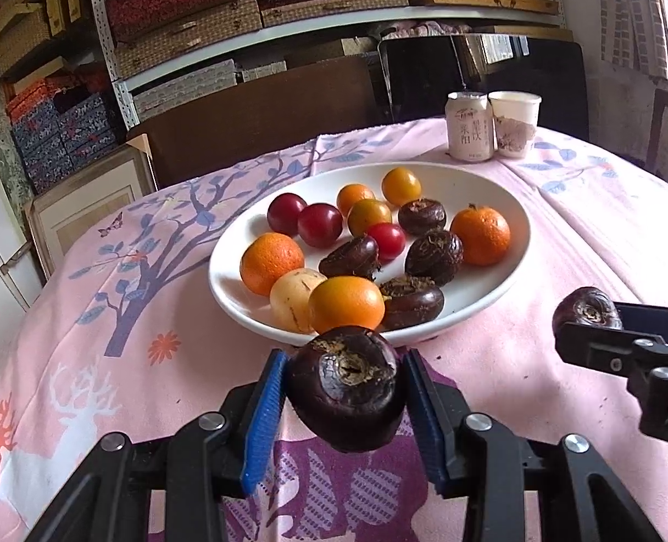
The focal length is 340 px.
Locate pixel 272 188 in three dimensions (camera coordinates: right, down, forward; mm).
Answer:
(-85, -113, 451)

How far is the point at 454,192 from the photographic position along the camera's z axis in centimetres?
31.1

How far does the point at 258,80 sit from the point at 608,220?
109.3 centimetres

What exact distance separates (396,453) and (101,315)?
0.31 meters

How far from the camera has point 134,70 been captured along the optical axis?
2.854ft

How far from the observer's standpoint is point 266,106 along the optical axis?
103.7 centimetres

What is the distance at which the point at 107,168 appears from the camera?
3.186ft

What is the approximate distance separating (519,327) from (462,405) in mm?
133

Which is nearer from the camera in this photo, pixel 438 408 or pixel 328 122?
pixel 438 408

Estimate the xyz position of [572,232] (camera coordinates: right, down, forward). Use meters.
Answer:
(0.212, -0.035, 0.245)

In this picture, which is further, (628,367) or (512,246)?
(512,246)

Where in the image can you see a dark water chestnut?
[345,387]

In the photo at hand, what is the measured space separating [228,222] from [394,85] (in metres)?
0.88

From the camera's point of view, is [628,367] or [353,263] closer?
[628,367]

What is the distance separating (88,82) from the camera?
979 mm

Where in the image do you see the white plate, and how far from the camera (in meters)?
[521, 235], 0.211 meters

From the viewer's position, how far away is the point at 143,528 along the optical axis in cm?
5.0

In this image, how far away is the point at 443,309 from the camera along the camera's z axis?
0.20 meters

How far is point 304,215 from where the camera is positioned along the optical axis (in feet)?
0.91
